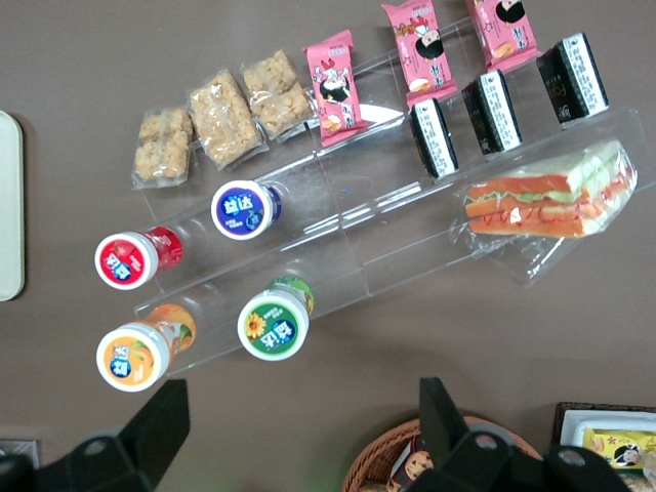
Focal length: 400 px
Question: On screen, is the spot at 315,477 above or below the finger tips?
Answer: below

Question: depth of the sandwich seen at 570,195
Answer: ~26.5 cm

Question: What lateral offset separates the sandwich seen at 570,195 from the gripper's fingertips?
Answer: right 17.0 cm

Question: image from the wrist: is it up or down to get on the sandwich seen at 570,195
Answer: up

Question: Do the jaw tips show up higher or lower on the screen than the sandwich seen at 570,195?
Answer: lower

